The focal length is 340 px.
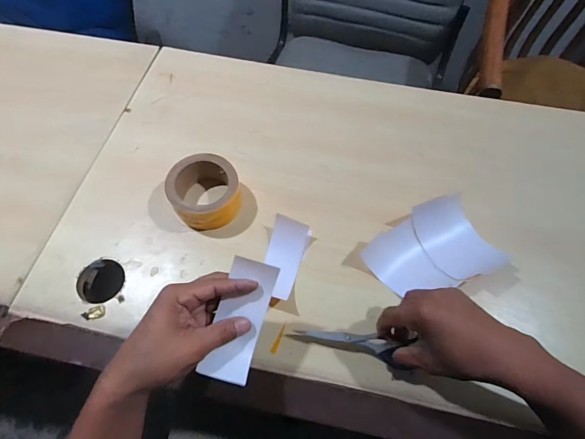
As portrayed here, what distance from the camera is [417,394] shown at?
412 mm

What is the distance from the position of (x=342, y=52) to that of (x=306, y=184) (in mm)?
890

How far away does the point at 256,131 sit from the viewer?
2.001 feet

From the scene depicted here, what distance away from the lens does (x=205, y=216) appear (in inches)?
18.78

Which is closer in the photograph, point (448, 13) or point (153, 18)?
point (448, 13)

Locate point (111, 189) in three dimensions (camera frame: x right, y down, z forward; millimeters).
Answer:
(-284, -46, 541)

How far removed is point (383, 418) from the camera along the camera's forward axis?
1.323 ft

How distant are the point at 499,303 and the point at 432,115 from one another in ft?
1.05

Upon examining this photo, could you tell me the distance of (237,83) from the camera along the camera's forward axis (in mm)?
658

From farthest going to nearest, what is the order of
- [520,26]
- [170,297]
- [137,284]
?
[520,26] → [137,284] → [170,297]

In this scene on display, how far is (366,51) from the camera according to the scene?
1194 millimetres

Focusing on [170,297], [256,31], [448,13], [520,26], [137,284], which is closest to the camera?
[170,297]

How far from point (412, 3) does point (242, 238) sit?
0.95 metres

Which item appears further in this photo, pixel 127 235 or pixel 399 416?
pixel 127 235

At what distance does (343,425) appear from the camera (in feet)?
1.31

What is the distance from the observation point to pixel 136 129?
60.0 centimetres

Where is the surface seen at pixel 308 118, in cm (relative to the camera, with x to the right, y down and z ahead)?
(2.8, -18.0, 61.5)

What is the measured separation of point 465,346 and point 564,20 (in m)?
1.35

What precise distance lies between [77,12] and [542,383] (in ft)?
4.46

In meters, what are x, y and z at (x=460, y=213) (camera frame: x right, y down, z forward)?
(0.252, -0.009, 0.515)

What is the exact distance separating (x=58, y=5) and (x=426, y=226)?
1.24 meters

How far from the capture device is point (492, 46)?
2.839 feet

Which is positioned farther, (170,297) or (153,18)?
(153,18)
